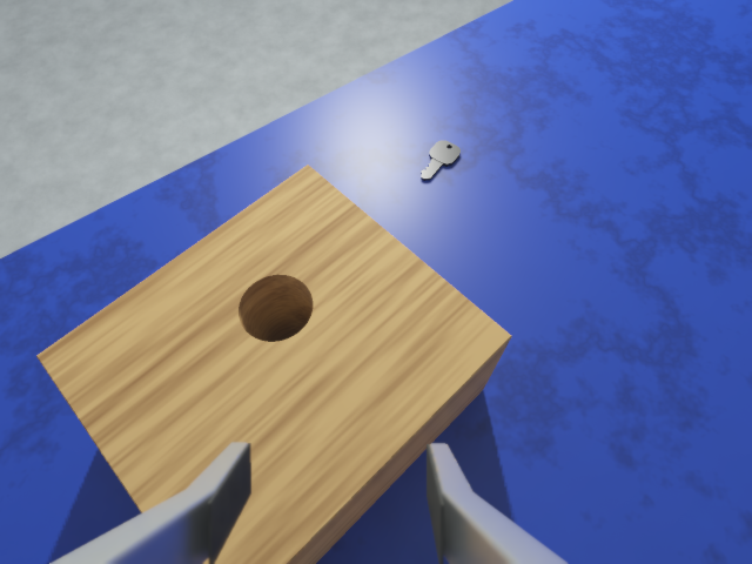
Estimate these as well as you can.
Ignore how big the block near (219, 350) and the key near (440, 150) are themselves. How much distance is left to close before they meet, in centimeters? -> 8.5 cm
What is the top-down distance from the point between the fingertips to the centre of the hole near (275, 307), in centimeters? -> 9.0 cm
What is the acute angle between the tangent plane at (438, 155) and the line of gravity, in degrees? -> 88°
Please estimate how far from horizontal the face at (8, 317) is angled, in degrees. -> 0°
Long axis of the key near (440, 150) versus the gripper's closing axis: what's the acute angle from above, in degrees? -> 54°
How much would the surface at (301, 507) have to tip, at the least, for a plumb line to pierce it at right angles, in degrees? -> 0°
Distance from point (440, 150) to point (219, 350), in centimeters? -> 22.6 cm
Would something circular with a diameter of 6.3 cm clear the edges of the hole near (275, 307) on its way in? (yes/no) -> no
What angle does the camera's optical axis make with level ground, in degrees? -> 61°
